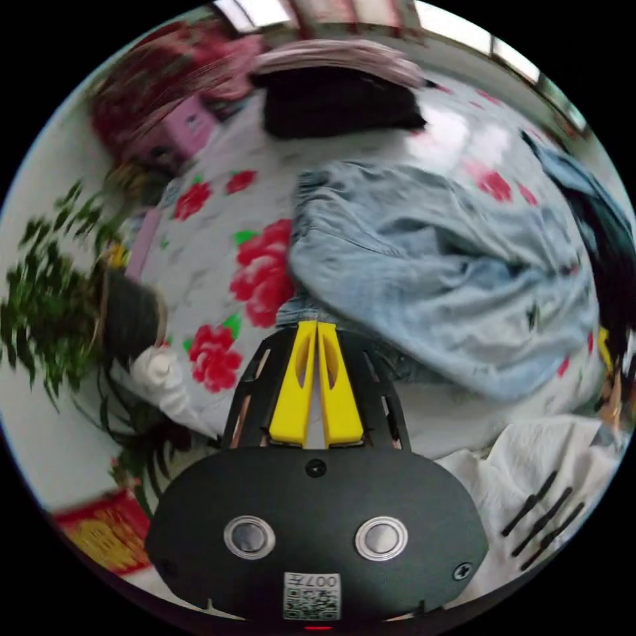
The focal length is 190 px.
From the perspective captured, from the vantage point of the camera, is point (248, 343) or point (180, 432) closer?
point (248, 343)

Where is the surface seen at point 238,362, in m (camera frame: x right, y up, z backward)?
(-0.148, -0.068, -0.311)

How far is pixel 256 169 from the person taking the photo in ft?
1.123

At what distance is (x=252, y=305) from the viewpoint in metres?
0.316

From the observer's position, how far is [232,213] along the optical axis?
0.338 metres

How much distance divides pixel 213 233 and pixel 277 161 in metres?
0.228

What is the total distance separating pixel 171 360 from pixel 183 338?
0.188ft

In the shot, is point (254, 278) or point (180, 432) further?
point (180, 432)

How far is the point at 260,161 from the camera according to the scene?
1.127 ft

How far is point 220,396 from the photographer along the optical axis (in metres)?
0.311

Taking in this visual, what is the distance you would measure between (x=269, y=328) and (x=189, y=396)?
244 mm

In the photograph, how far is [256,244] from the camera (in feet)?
1.055

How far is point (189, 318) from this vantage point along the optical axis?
0.337 meters

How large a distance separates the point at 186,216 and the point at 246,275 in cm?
29.8

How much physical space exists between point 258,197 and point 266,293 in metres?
0.222

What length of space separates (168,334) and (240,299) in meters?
0.216

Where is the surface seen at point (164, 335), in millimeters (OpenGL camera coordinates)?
(-363, -25, -343)

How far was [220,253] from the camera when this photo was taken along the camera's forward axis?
0.334 metres

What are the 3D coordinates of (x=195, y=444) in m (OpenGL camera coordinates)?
(-0.630, -0.602, -0.689)

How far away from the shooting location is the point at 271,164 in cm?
33.7
